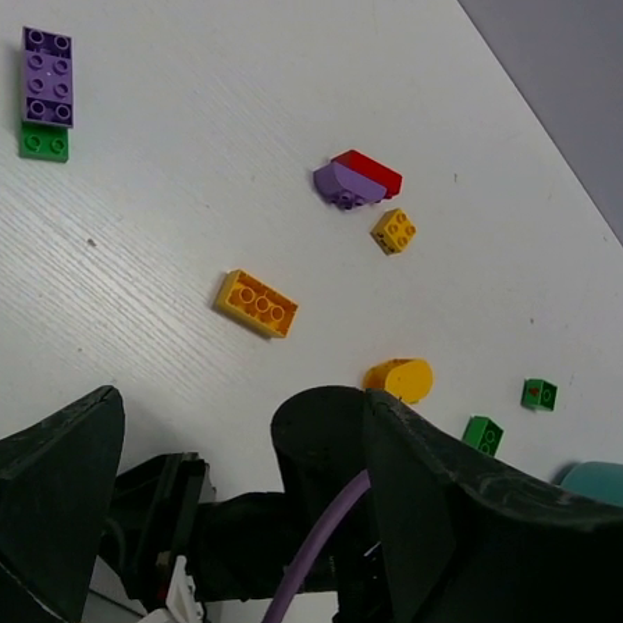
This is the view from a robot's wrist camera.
### Turn this picture upside down. Is the purple brick at (341, 185) then on the left or right of the green brick at (483, 435)?
right

### To narrow the gap between the purple brick at (341, 185) and the green brick at (483, 435) by nudging only the green brick at (483, 435), which side of the green brick at (483, 435) do you touch, right or left, in the camera's view?
right

